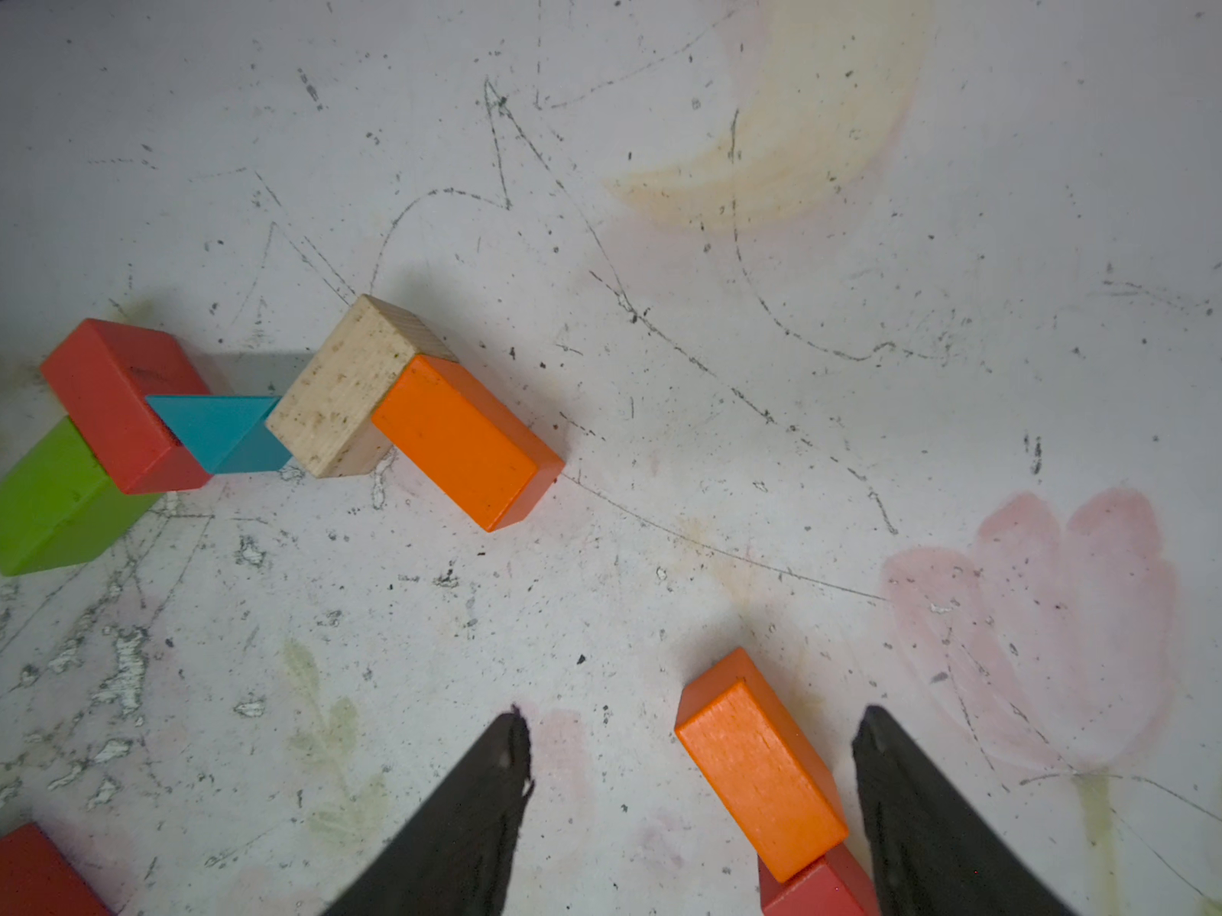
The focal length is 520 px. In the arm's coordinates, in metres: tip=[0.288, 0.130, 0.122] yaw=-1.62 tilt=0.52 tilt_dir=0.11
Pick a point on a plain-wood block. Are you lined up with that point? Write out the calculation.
Plain-wood block: pixel (318, 421)
Spot straight below the gripper: (714, 602)
Gap right in the picture: about -0.143 m
Gap up in the picture: about 0.064 m
Picture right, in the arm's axes = (cos(yaw), sin(yaw)) = (cos(-1.62), sin(-1.62)) = (-0.049, -0.999)
Picture up, in the arm's axes = (-sin(yaw), cos(yaw)) = (0.999, -0.049)
Move = gap right * picture right + gap up * picture up = -0.143 * (-0.049, -0.999) + 0.064 * (0.999, -0.049) = (0.071, 0.140) m
Goal = tip + move = (0.288, 0.130) + (0.071, 0.140) = (0.359, 0.270) m
Length of the move = sqrt(0.071^2 + 0.140^2) = 0.157 m
Lined up (within 0.02 m)? 0.157 >= 0.02, so no
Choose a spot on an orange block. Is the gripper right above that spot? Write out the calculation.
Orange block: pixel (440, 414)
Spot straight below the gripper: (714, 602)
Gap right in the picture: about -0.095 m
Gap up in the picture: about 0.066 m
Picture right, in the arm's axes = (cos(yaw), sin(yaw)) = (cos(-1.62), sin(-1.62)) = (-0.049, -0.999)
Picture up, in the arm's axes = (-sin(yaw), cos(yaw)) = (0.999, -0.049)
Move = gap right * picture right + gap up * picture up = -0.095 * (-0.049, -0.999) + 0.066 * (0.999, -0.049) = (0.071, 0.092) m
Goal = tip + move = (0.288, 0.130) + (0.071, 0.092) = (0.359, 0.222) m
Length of the move = sqrt(0.071^2 + 0.092^2) = 0.116 m
Lined up (within 0.02 m)? 0.116 >= 0.02, so no
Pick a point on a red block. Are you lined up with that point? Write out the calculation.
Red block: pixel (114, 364)
Spot straight below the gripper: (714, 602)
Gap right in the picture: about -0.224 m
Gap up in the picture: about 0.084 m
Picture right, in the arm's axes = (cos(yaw), sin(yaw)) = (cos(-1.62), sin(-1.62)) = (-0.049, -0.999)
Picture up, in the arm's axes = (-sin(yaw), cos(yaw)) = (0.999, -0.049)
Move = gap right * picture right + gap up * picture up = -0.224 * (-0.049, -0.999) + 0.084 * (0.999, -0.049) = (0.095, 0.220) m
Goal = tip + move = (0.288, 0.130) + (0.095, 0.220) = (0.383, 0.350) m
Length of the move = sqrt(0.095^2 + 0.220^2) = 0.240 m
Lined up (within 0.02 m)? 0.240 >= 0.02, so no
